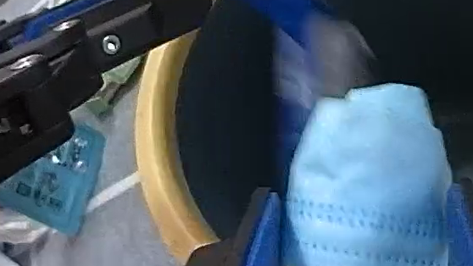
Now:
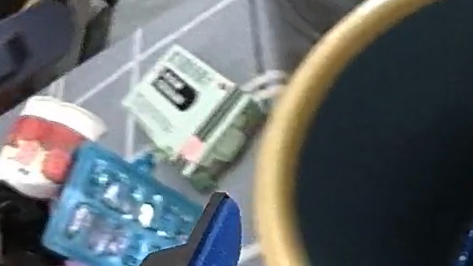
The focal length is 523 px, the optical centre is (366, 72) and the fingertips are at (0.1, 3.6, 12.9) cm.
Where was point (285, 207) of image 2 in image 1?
[166, 126]
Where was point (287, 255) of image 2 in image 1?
[165, 177]
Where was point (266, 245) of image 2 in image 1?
[146, 168]
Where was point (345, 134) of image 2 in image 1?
[238, 49]
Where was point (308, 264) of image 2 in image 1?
[183, 188]
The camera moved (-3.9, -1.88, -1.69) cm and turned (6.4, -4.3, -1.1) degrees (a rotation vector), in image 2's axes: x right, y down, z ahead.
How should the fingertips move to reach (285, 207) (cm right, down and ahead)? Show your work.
In image 1: (166, 126)
Lens distortion: too large to triangulate
Depth by eye ≈ 26.4 cm
Right of the camera ≈ -4.2 cm
Down from the camera ≈ 7.0 cm
From the fingertips = (right, down, depth) - fingertips = (-4.2, 7.0, 26.4) - (0.1, 3.6, 12.9) = (-4.3, 3.4, 13.5) cm
Would closing now pinch that exact spot? no
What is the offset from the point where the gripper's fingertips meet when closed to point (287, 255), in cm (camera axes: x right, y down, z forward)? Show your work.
In image 1: (165, 177)
Lens distortion: too large to triangulate
Depth by eye ≈ 24.1 cm
Right of the camera ≈ -3.8 cm
Down from the camera ≈ 8.9 cm
From the fingertips = (right, down, depth) - fingertips = (-3.8, 8.9, 24.1) - (0.1, 3.6, 12.9) = (-3.9, 5.3, 11.2) cm
Would closing now pinch that exact spot? no
